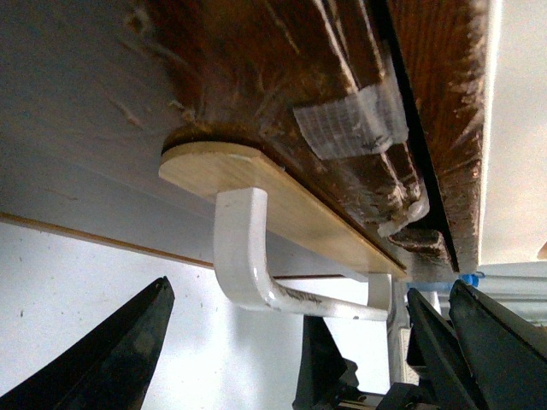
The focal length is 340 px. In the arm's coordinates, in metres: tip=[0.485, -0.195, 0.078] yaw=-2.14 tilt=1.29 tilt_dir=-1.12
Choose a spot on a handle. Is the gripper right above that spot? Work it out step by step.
Handle: at (248, 273)
Where the gripper would land: (13, 310)
Gap right in the picture ~ -0.026 m (measured parallel to the ground, though from here the point appears right of the landing spot)
Gap up in the picture ~ -0.004 m
Picture right, in the arm's axes = (cos(yaw), sin(yaw)) = (cos(-2.14), sin(-2.14)) = (-0.539, -0.842)
Picture up, in the arm's axes = (-sin(yaw), cos(yaw)) = (0.842, -0.539)
Move = gap right * picture right + gap up * picture up = -0.026 * (-0.539, -0.842) + (-0.004) * (0.842, -0.539) = (0.011, 0.024) m
Target = tip + move = (0.485, -0.195) + (0.011, 0.024) = (0.496, -0.171) m
Length of the move = sqrt(0.011**2 + 0.024**2) = 0.026 m
Lined up (within 0.02 m)? 0.026 >= 0.02, so no
